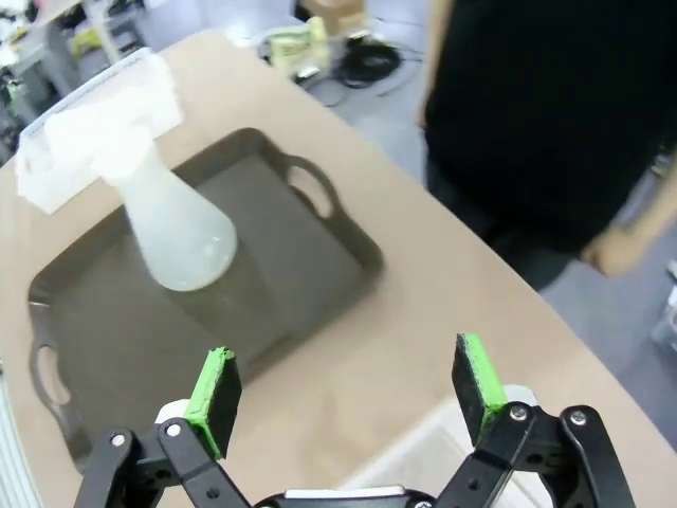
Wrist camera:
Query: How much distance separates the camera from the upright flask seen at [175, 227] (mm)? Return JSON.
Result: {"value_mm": 323}
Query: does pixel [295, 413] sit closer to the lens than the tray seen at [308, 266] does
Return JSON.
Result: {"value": true}
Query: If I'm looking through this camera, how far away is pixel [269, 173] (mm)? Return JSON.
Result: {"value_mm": 463}
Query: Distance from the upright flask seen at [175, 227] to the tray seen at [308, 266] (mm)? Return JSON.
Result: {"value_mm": 141}
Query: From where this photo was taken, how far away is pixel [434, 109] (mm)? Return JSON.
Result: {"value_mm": 487}
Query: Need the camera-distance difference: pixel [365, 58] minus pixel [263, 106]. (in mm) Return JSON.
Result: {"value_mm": 1374}
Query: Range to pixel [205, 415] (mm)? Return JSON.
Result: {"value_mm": 100}
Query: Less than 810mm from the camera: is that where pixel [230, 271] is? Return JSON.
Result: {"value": true}
